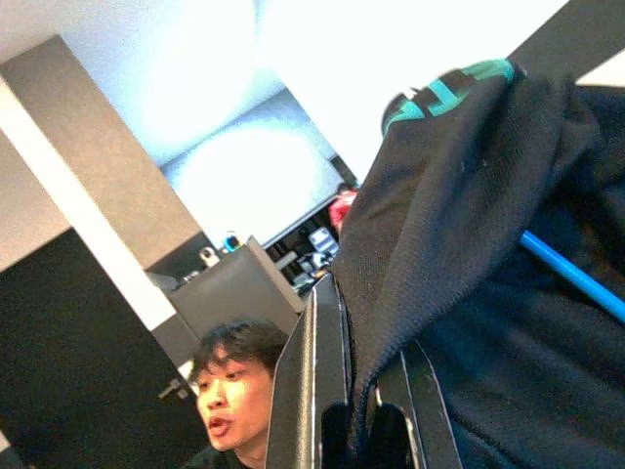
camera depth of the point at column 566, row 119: 0.11 m
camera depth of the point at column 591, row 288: 0.10 m
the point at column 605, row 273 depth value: 0.12 m
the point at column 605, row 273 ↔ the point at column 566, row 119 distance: 0.05 m
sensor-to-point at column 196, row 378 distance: 0.75 m
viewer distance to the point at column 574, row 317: 0.10 m
